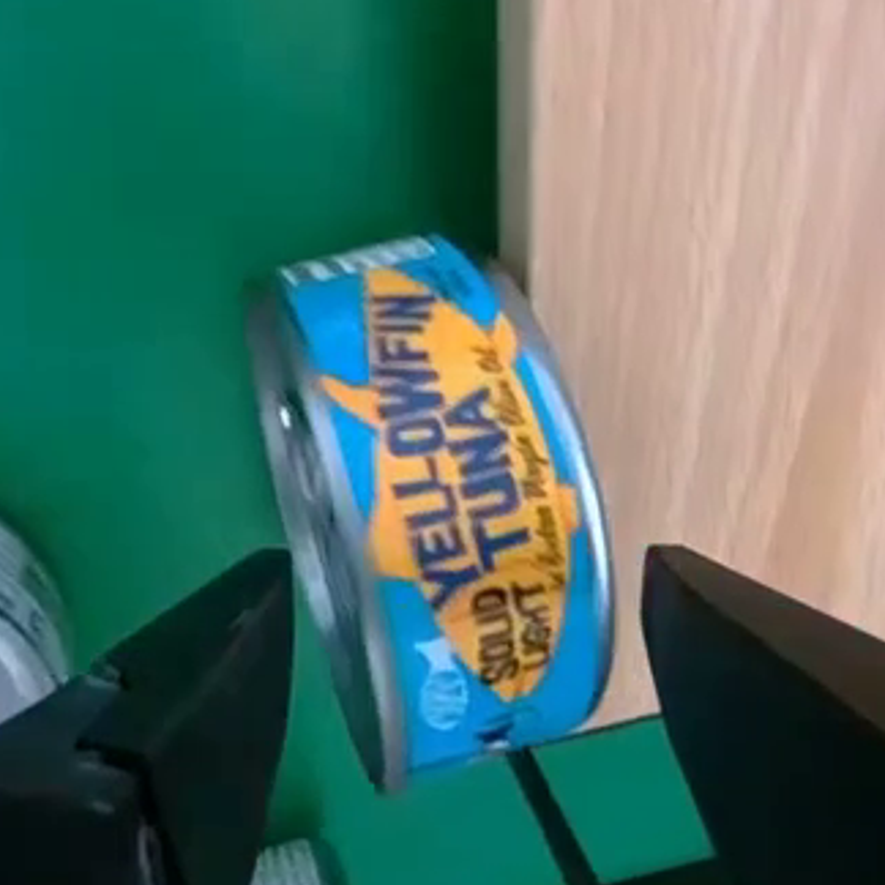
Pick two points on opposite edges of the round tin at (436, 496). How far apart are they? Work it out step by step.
Actual size ≈ 7.2 cm
Opposite edges: (363, 250), (512, 747)
Apparent size = sqrt((512 - 363)^2 + (747 - 250)^2) = 519 px
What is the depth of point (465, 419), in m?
0.110
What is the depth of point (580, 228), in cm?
13.8
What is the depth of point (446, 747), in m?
0.116
